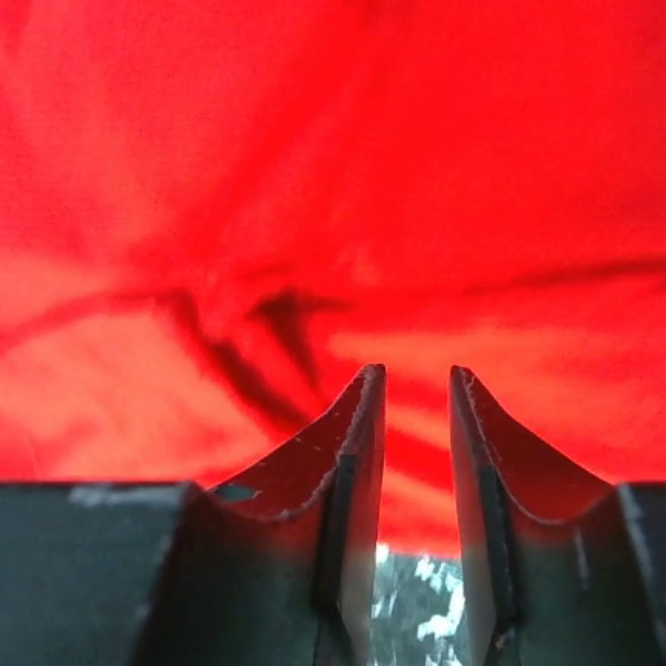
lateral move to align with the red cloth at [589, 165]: 4.2 centimetres to the right.
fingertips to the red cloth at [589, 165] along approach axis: 3.6 centimetres.
